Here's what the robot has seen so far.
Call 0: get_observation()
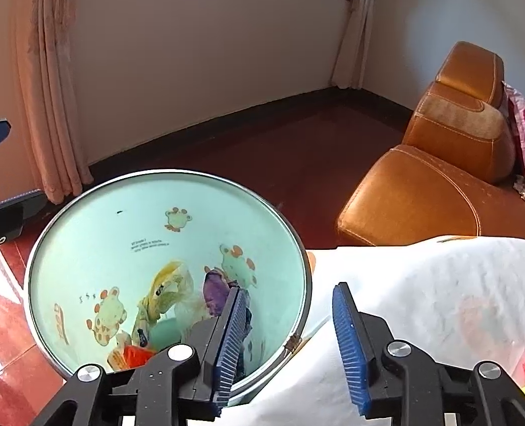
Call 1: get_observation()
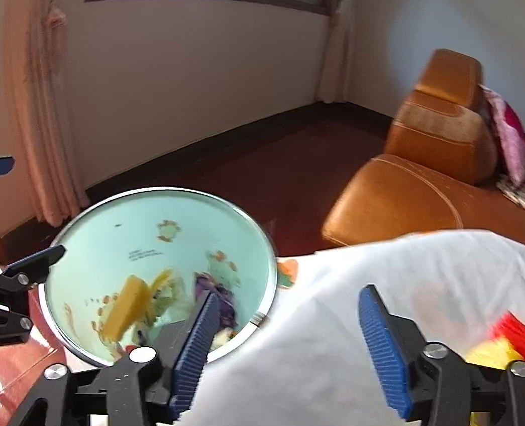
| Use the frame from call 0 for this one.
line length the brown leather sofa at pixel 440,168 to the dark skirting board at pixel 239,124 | 115 cm |
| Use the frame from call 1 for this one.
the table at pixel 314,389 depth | 16 cm |
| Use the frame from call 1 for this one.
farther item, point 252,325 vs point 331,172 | Point 331,172 |
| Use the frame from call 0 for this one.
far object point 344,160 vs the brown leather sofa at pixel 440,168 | Point 344,160 |
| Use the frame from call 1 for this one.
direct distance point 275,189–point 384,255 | 125 cm |
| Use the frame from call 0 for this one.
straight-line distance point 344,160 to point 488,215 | 100 cm |
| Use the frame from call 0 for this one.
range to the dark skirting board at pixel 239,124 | 171 cm |
